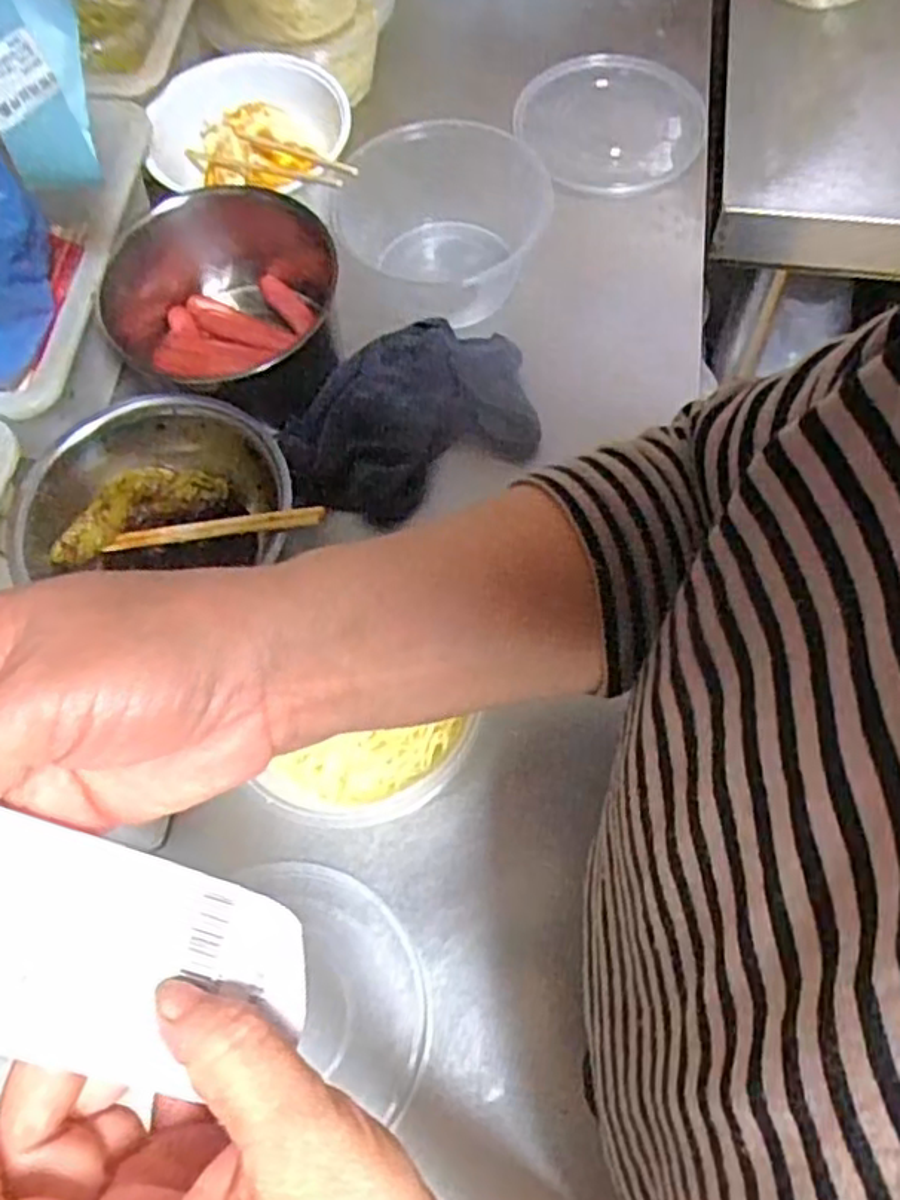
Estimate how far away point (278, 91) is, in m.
0.649
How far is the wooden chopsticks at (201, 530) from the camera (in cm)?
55.9
